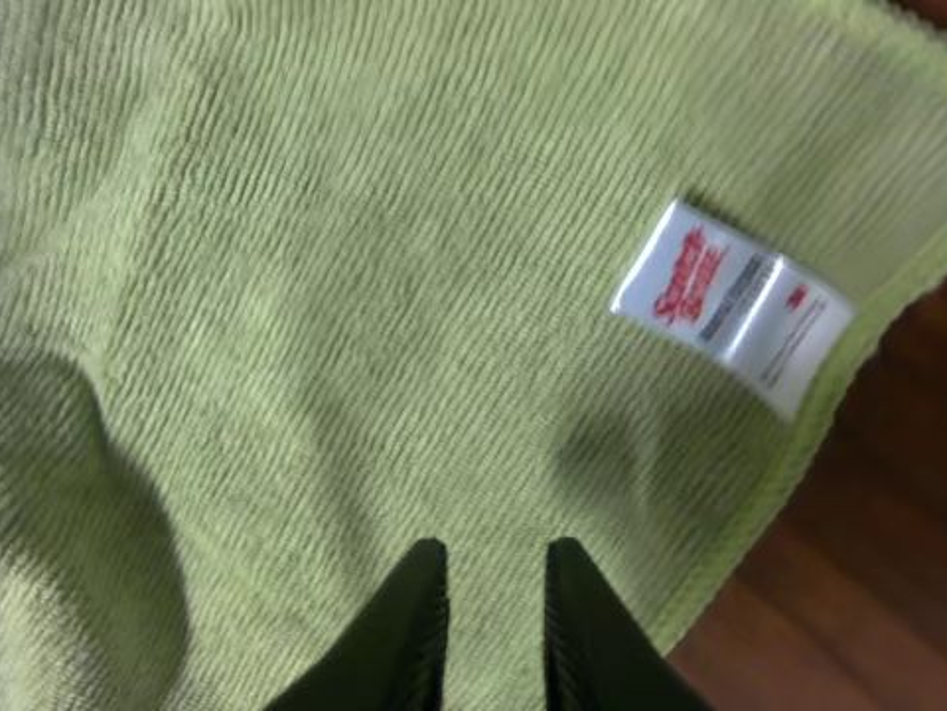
Which half of the photo should I crop off to remove the part of the cloth at pixel (x=259, y=220), right or left? Left.
Would it be wrong to say the part of the cloth at pixel (x=259, y=220) is in the left half of the picture? No.
